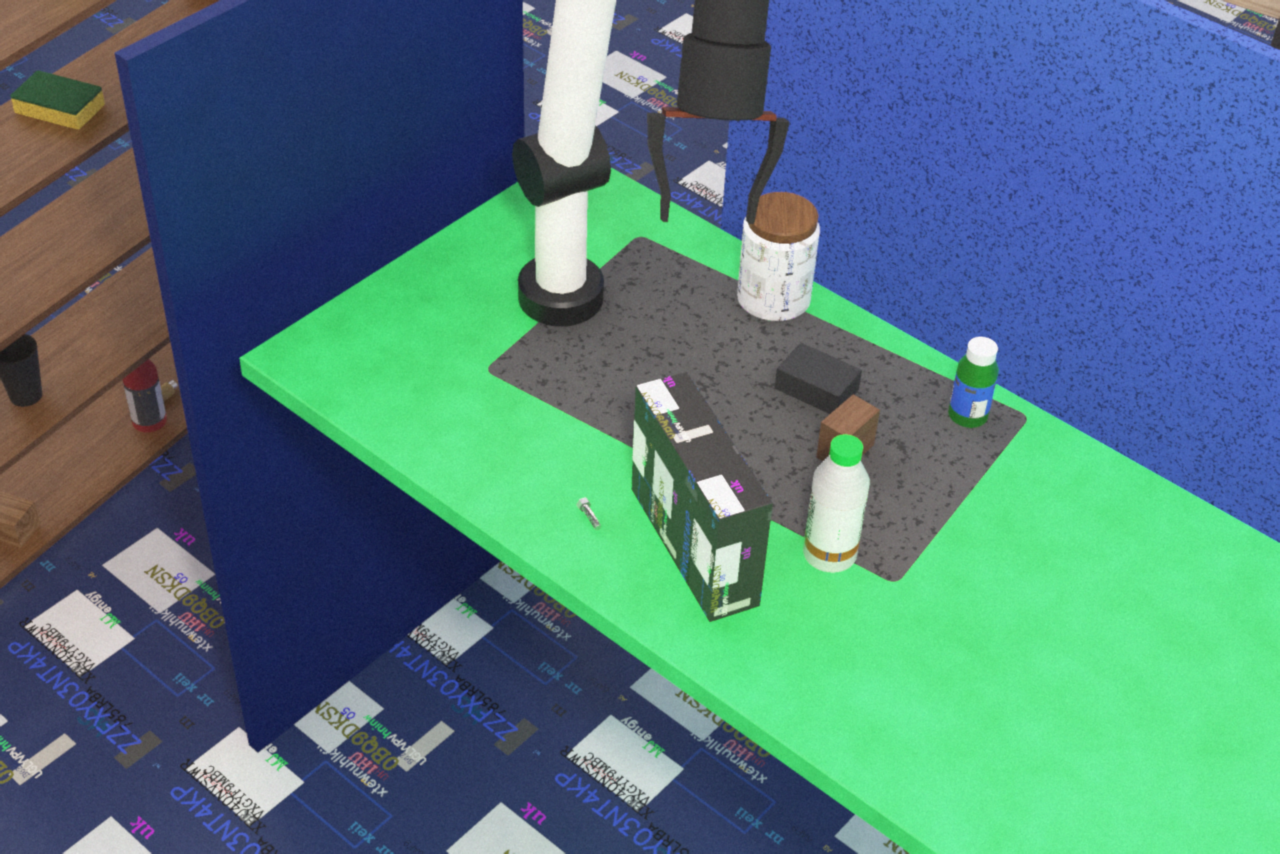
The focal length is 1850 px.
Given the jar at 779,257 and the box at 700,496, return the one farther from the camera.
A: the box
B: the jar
B: the jar
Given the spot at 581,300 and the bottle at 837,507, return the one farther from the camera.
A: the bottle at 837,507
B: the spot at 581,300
B: the spot at 581,300
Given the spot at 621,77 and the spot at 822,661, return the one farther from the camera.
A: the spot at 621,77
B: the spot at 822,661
A: the spot at 621,77
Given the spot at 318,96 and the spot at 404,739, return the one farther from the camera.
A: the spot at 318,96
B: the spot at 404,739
B: the spot at 404,739
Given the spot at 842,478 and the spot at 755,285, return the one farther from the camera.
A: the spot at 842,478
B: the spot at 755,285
B: the spot at 755,285
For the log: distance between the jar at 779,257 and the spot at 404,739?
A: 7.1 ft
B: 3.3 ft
B: 3.3 ft
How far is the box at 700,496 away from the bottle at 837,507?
0.5 ft.
